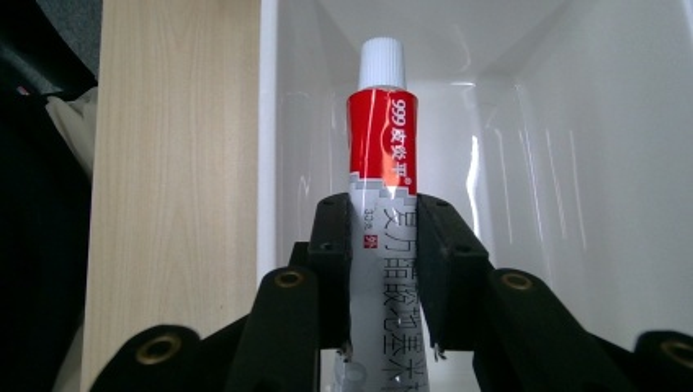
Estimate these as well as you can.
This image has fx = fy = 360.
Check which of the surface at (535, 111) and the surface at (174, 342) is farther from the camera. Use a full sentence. Measured from the camera, the farther of the surface at (535, 111) and the surface at (174, 342) is the surface at (535, 111).
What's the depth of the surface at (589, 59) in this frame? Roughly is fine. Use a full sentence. The surface at (589, 59) sits 8 inches from the camera.
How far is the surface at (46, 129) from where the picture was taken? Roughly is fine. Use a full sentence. Along the camera's viewing axis, the surface at (46, 129) is 14 inches out.
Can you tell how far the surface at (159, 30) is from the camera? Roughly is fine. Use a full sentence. The z-distance from the camera to the surface at (159, 30) is 12 inches.
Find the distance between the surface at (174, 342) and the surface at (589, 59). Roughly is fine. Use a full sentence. The Euclidean distance from the surface at (174, 342) to the surface at (589, 59) measures 10 inches.
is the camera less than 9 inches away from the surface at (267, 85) Yes.
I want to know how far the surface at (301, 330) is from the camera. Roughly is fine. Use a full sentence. The range from the camera to the surface at (301, 330) is 2 inches.
